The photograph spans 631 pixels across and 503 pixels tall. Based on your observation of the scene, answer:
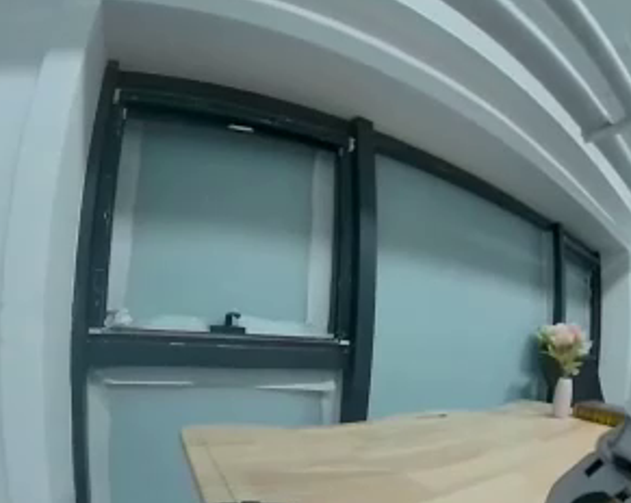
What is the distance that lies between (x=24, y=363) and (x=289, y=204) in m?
0.96

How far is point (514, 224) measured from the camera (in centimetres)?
196.0

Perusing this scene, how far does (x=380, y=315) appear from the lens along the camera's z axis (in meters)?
1.29

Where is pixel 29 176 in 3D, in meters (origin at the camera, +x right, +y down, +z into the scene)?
(-0.546, -0.191, 0.518)

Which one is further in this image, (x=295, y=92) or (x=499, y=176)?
(x=499, y=176)

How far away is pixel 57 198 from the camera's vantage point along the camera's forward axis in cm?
55.9

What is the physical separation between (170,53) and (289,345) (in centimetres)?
100.2

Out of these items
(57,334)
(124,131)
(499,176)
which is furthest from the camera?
(499,176)

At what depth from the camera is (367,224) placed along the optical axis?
1239 mm

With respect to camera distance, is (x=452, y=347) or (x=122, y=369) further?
(x=452, y=347)

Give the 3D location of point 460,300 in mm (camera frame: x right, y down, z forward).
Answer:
(701, 206, 1567)

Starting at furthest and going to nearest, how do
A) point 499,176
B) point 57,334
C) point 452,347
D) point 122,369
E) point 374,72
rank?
point 499,176
point 452,347
point 374,72
point 122,369
point 57,334

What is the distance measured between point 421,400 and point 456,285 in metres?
0.56

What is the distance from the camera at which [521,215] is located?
1.98 m

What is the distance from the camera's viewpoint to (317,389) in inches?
43.20

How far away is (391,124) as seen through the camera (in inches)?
54.13

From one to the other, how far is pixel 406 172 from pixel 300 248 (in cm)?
65.6

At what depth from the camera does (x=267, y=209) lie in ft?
3.84

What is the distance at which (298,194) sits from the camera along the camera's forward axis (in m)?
1.24

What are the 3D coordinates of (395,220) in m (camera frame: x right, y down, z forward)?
(0.333, -0.135, 1.431)

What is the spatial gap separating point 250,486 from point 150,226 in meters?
0.85

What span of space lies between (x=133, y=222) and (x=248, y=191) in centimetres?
39.9

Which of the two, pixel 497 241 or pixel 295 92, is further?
pixel 497 241
